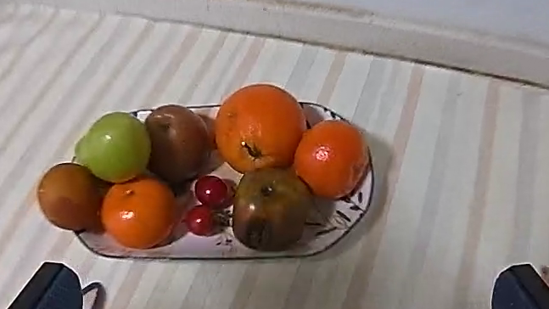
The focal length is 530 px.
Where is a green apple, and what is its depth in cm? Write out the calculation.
Position in the image: (116, 148)
Edge pixels: (91, 126), (144, 169)
Apparent size = √((144 − 91)² + (169 − 126)²) = 68 px
Actual size ≈ 5.4 cm
Depth = focal length × actual size ÷ apparent size = 530 × 5.4 ÷ 68 = 42.1 cm
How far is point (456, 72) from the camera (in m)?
0.535
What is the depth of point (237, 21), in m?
0.593
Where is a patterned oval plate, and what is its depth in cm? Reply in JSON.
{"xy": [333, 221], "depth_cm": 42.3}
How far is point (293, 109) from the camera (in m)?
0.428
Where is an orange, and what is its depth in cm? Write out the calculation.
Position in the image: (257, 129)
Edge pixels: (215, 132), (305, 121)
Apparent size = √((305 − 215)² + (132 − 121)²) = 91 px
Actual size ≈ 7.4 cm
Depth = focal length × actual size ÷ apparent size = 530 × 7.4 ÷ 91 = 43.1 cm
